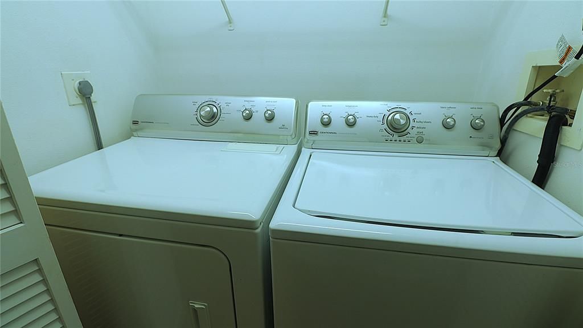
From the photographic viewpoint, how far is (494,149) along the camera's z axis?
1.03 m

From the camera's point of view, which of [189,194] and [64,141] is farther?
[64,141]

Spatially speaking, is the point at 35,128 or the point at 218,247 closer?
the point at 218,247

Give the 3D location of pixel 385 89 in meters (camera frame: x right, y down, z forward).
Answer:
(0.44, -0.35, 1.35)

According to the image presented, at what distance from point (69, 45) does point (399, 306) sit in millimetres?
1381

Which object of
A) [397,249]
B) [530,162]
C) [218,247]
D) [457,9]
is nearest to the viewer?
[397,249]

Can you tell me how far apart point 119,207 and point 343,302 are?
599 mm

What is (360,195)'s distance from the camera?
76cm

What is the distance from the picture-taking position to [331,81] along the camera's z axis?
4.51ft

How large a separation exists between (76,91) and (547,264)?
1.51m

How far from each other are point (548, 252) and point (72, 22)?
157 centimetres

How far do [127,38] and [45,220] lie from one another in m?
0.92

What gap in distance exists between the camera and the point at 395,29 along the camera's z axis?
1248 millimetres

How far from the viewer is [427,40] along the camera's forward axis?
124 cm

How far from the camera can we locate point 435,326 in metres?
0.66

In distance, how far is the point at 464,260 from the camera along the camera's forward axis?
58 centimetres

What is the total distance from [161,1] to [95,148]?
2.47 ft

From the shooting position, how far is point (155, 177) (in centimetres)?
86

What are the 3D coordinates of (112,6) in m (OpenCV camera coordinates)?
(-0.78, -0.68, 1.25)

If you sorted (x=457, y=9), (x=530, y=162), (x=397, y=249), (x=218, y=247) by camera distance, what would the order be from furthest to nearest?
(x=457, y=9) > (x=530, y=162) > (x=218, y=247) > (x=397, y=249)

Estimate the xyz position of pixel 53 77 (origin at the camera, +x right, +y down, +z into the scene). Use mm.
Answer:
(-850, -309, 1028)

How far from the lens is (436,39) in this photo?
4.05 ft

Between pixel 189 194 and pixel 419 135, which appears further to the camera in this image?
pixel 419 135
